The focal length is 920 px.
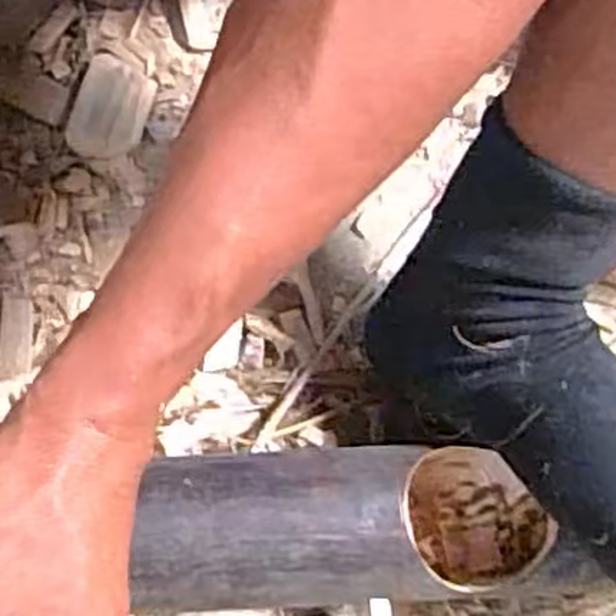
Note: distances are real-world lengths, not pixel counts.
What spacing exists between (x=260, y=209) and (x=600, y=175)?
0.152m

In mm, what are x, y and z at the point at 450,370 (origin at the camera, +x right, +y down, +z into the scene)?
(62, 27, 425)

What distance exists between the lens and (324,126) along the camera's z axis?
0.280 m

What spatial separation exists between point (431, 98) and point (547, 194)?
0.382 feet

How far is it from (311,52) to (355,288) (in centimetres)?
25.2

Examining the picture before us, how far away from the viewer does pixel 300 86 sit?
27.8 cm

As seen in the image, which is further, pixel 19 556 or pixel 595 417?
pixel 595 417

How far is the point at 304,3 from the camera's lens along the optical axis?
0.913 ft

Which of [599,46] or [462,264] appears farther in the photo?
[462,264]

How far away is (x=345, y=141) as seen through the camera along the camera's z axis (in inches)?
11.12

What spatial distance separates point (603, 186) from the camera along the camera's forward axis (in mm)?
370

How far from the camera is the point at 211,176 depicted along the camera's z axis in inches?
11.32

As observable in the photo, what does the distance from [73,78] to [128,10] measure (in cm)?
5.8

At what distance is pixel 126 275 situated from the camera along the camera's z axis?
0.973 ft

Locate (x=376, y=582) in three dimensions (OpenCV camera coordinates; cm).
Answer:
(2.8, 11.7, 41.0)

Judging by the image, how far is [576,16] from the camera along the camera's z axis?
343 mm

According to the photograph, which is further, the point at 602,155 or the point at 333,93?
the point at 602,155

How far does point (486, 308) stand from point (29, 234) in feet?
0.811

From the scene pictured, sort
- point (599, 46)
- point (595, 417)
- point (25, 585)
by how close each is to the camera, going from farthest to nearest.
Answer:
point (595, 417)
point (599, 46)
point (25, 585)

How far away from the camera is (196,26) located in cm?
55.4

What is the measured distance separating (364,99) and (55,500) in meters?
0.156

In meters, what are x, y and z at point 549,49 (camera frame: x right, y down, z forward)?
(0.089, -0.097, 0.357)

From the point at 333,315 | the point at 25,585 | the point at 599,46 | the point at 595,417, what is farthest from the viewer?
the point at 333,315
